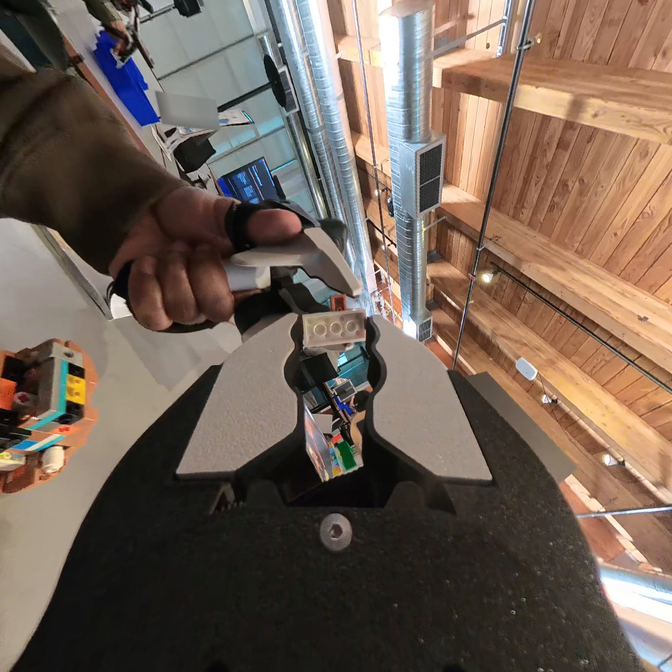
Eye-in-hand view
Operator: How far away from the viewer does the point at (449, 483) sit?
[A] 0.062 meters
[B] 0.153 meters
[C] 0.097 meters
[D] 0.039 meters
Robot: A
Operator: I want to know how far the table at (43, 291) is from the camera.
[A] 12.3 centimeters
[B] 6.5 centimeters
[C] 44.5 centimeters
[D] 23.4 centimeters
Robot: D
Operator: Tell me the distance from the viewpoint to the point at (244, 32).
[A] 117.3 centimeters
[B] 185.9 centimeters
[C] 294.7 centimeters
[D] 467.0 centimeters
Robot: D
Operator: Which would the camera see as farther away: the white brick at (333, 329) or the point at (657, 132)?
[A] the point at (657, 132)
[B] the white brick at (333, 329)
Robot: A
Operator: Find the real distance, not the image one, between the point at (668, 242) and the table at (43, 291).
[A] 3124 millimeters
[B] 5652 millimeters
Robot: A
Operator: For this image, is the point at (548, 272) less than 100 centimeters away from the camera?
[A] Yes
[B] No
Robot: B
